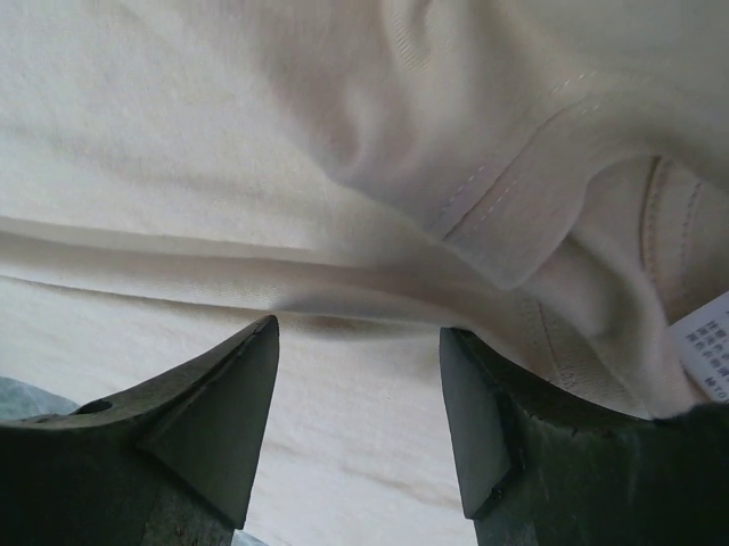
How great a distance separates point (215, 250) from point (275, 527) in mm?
211

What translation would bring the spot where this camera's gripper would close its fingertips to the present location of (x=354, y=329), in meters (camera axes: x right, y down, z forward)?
(-0.002, 0.004, 0.023)

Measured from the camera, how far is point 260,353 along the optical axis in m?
0.12

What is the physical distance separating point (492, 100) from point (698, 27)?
39 millimetres

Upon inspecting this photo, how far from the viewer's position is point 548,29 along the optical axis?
0.09 meters

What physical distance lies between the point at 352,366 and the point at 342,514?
129 mm

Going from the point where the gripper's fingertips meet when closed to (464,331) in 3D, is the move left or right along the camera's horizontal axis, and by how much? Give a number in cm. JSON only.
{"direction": "right", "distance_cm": 3.0}

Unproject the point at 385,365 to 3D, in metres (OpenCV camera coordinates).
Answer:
(0.004, 0.038, 0.179)

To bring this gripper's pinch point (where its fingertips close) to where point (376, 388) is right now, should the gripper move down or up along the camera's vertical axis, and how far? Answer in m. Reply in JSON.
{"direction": "down", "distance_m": 0.031}

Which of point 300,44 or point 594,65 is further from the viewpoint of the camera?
point 300,44

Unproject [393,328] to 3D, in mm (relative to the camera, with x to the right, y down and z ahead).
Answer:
(7, 21, 165)

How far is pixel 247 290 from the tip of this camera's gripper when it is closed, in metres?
0.05

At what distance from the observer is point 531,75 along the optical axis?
9.9cm

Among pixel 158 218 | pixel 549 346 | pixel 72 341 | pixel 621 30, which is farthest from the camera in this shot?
pixel 72 341

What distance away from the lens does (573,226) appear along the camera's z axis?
11.6 centimetres

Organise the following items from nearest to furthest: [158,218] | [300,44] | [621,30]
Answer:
[621,30] → [300,44] → [158,218]

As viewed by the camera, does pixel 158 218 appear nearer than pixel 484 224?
No

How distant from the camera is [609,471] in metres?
0.05

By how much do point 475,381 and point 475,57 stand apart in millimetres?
71

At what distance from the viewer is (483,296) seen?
0.481 feet

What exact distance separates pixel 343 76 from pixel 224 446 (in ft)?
0.31

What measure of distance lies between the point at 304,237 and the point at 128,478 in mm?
106

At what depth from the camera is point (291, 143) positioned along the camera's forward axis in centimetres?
13.6

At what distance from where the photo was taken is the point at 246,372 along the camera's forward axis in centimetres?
11.2

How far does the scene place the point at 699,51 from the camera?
8.5 cm

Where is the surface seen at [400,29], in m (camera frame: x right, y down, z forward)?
(0.006, -0.055, 0.100)

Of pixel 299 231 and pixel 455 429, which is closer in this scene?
pixel 455 429
